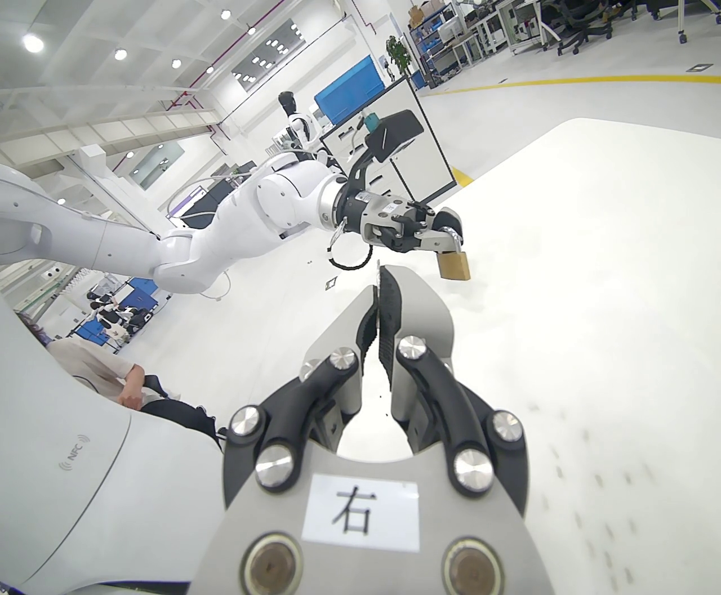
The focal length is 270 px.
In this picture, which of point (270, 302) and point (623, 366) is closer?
point (623, 366)

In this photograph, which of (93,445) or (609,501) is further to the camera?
(93,445)

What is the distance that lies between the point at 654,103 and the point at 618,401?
2507 mm

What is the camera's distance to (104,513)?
0.24m

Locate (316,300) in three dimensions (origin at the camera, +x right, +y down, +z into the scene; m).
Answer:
(-0.400, 0.128, 2.205)

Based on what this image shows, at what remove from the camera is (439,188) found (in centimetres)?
217.5

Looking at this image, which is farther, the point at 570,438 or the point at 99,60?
the point at 99,60

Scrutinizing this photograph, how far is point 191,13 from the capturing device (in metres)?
3.80

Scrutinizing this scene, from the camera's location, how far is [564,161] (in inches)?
16.79

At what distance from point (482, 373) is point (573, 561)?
0.15 m

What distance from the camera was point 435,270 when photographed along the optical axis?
437mm

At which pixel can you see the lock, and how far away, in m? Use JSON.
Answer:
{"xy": [454, 264], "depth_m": 0.348}

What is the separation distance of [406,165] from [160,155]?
5.83 m

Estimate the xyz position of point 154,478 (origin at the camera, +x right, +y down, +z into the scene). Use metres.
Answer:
(-0.252, 0.229, 0.292)

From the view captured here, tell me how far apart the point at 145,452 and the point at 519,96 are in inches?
157.38

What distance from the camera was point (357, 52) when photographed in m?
5.43

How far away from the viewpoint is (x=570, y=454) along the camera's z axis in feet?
0.62

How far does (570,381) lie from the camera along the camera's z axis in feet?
0.73
